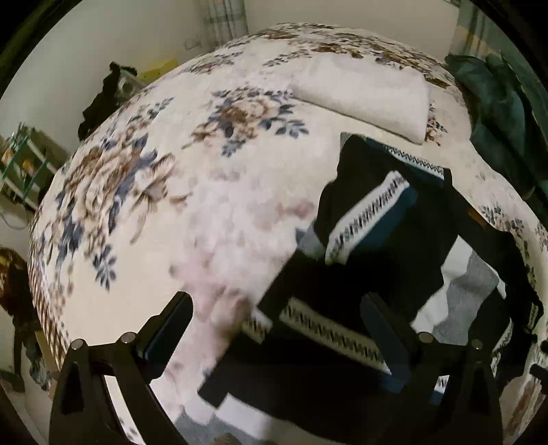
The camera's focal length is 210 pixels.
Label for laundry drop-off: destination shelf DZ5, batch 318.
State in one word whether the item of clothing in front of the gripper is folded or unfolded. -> Unfolded
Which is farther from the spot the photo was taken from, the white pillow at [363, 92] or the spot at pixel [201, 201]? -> The white pillow at [363, 92]
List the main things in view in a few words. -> Floral bedding, white pillow, dark garment, black gripper fingers
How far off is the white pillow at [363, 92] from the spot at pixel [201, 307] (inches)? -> Roughly 16.6 inches
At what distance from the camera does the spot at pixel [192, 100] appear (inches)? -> Roughly 15.0 inches
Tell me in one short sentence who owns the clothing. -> I can't tell from the photo who owns the clothing.
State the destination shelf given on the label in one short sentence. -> The destination shelf is DZ5.
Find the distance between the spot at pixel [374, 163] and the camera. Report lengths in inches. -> Roughly 9.5 inches
